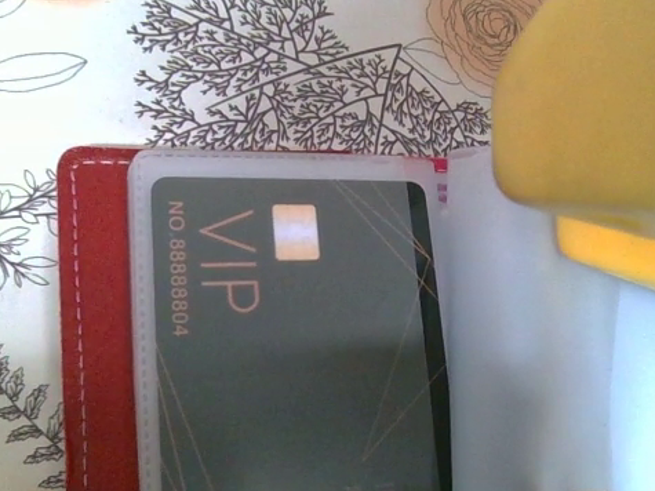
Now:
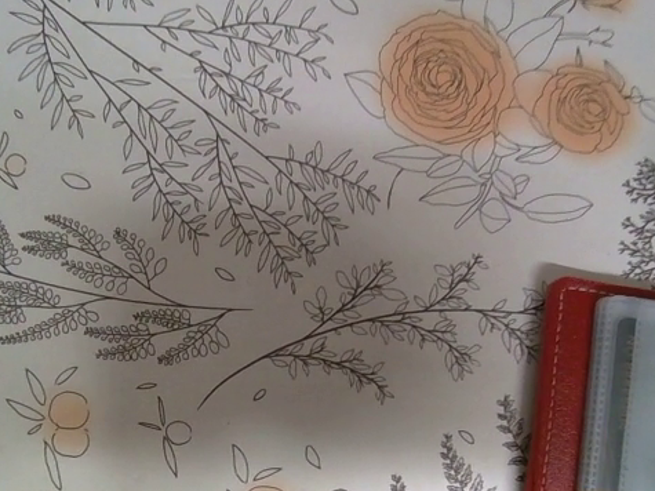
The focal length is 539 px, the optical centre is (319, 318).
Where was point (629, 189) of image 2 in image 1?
[138, 37]
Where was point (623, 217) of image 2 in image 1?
[136, 71]
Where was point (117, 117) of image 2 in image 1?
out of view
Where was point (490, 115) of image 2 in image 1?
out of view
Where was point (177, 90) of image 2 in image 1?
out of view
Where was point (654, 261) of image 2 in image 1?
[190, 120]
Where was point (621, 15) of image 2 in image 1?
out of view
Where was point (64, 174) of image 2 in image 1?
out of view
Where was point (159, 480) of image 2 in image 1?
out of view
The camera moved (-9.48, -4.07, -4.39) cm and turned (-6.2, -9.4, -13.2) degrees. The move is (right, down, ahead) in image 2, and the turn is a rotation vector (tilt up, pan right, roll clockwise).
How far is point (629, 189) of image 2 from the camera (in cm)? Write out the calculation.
Match in image 1: (138, 37)
Lens distortion: small
Corrected for the turn = (138, 37) rotated by (6.2, 9.4, 13.2) degrees = (300, -57)
Disparity in x = 300 - 629 = -329 px
Pixels from centre = 300 - 319 = -19 px
Depth = (focal length * move right - pixels from centre * move ahead) / disparity = (539 * (-9.48) - (-19) * (-4.39)) / (-329) = (-5109.72 - 83.41) / (-329) = -5193.13 / (-329) = 15.8 cm
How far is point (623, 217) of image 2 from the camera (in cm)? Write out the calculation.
Match in image 1: (136, 71)
Lens distortion: small
Corrected for the turn = (136, 71) rotated by (6.2, 9.4, 13.2) degrees = (290, -20)
Disparity in x = 290 - 623 = -333 px
Pixels from centre = 290 - 319 = -29 px
Depth = (focal length * move right - pixels from centre * move ahead) / disparity = (539 * (-9.48) - (-29) * (-4.39)) / (-333) = (-5109.72 - 127.31) / (-333) = -5237.03 / (-333) = 15.7 cm
